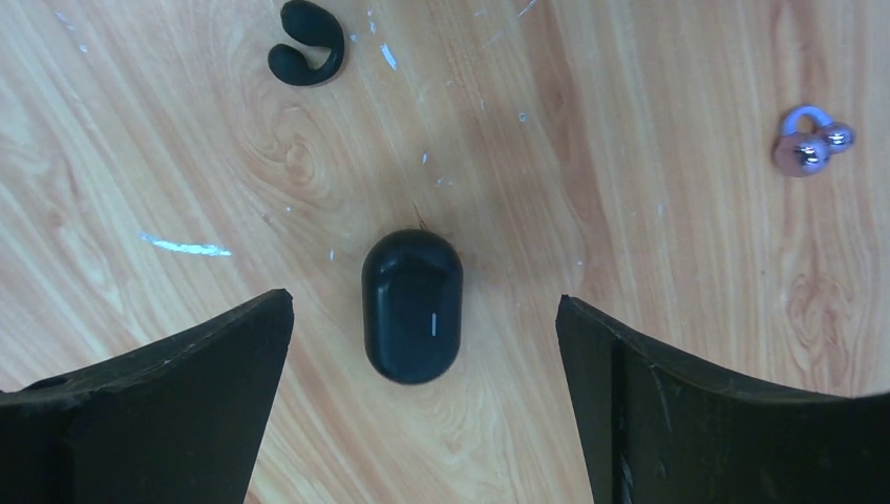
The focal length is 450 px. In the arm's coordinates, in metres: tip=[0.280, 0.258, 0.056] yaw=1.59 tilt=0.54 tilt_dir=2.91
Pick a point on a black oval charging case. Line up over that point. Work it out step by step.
Black oval charging case: pixel (412, 272)
Spot straight below the gripper: (417, 280)
Gap right in the image ≈ -0.001 m
Gap up in the image ≈ 0.003 m
Image right, in the arm's axes = (cos(yaw), sin(yaw)) = (cos(1.59), sin(1.59)) = (-0.019, 1.000)
Image up, in the arm's axes = (-sin(yaw), cos(yaw)) = (-1.000, -0.019)
Move = gap right * image right + gap up * image up = -0.001 * (-0.019, 1.000) + 0.003 * (-1.000, -0.019) = (-0.003, -0.001) m
New position = tip + move = (0.280, 0.258) + (-0.003, -0.001) = (0.277, 0.257) m
Length of the move = sqrt((-0.003)^2 + (-0.001)^2) = 0.003 m
Lined up to begin with (within 0.02 m)? 0.003 < 0.02, so yes
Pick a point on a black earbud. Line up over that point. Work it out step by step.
Black earbud: pixel (313, 28)
Spot straight below the gripper: (417, 280)
Gap right in the image ≈ -0.029 m
Gap up in the image ≈ 0.086 m
Image right, in the arm's axes = (cos(yaw), sin(yaw)) = (cos(1.59), sin(1.59)) = (-0.019, 1.000)
Image up, in the arm's axes = (-sin(yaw), cos(yaw)) = (-1.000, -0.019)
Move = gap right * image right + gap up * image up = -0.029 * (-0.019, 1.000) + 0.086 * (-1.000, -0.019) = (-0.085, -0.031) m
New position = tip + move = (0.280, 0.258) + (-0.085, -0.031) = (0.195, 0.227) m
Length of the move = sqrt((-0.085)^2 + (-0.031)^2) = 0.090 m
Lined up to begin with (within 0.02 m)? 0.090 >= 0.02, so no
